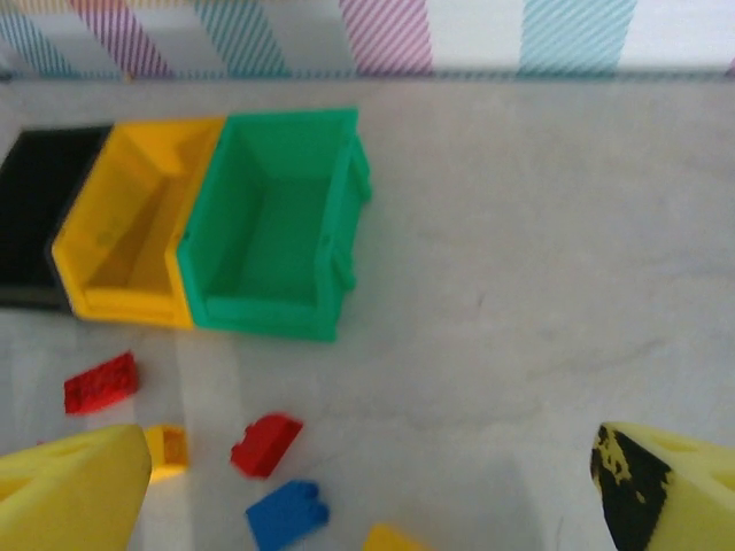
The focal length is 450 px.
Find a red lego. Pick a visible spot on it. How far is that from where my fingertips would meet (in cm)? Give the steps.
Where the fingertips would meet: pixel (369, 447), depth: about 9.3 cm
Red lego: pixel (265, 443), depth: about 30.8 cm
Ahead = object depth - fingertip depth = 30.8 - 9.3 = 21.5 cm
Right of the fingertips: about -6.7 cm
Down from the fingertips: about 7.9 cm
Total distance = sqrt(ahead^2 + right^2 + down^2) = sqrt(21.5^2 + (-6.7)^2 + 7.9^2) = 23.9 cm
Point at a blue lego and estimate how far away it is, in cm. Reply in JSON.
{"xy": [288, 513], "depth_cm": 28.5}
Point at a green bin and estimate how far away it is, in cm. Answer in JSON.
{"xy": [275, 224], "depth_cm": 42.5}
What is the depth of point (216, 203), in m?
0.366
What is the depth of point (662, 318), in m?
0.312
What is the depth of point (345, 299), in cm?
37.7
